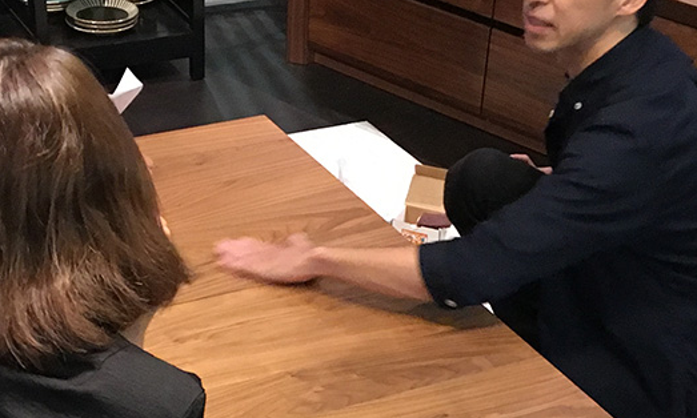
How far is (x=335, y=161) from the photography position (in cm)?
318

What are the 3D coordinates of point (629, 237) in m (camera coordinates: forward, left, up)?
(2.01, -0.42, -0.04)

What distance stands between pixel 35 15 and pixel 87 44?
7.0 inches

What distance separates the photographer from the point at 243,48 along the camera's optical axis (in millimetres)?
3911

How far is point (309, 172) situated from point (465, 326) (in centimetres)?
50

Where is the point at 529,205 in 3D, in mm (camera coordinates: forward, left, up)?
(1948, -264, 5)

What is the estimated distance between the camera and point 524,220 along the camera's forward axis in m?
1.94

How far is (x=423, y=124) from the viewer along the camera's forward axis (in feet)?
11.4

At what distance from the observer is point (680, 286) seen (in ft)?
6.92

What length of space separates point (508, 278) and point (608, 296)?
28 centimetres

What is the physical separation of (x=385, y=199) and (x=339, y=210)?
2.89 feet

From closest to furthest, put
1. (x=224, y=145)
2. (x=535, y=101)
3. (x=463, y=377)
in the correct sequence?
1. (x=463, y=377)
2. (x=224, y=145)
3. (x=535, y=101)

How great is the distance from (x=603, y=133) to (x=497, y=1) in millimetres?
1346

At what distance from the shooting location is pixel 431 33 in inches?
136

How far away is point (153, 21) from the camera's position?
373 centimetres

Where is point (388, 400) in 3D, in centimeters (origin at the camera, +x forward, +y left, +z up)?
(172, -5, -25)

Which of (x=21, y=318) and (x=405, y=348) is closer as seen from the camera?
(x=21, y=318)

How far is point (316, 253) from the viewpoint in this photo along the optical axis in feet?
6.35

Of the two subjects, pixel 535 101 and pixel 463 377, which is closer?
pixel 463 377

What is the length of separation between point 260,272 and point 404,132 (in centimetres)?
153

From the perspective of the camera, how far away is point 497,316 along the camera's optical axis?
7.07 feet

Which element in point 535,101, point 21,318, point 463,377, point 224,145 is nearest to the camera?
point 21,318
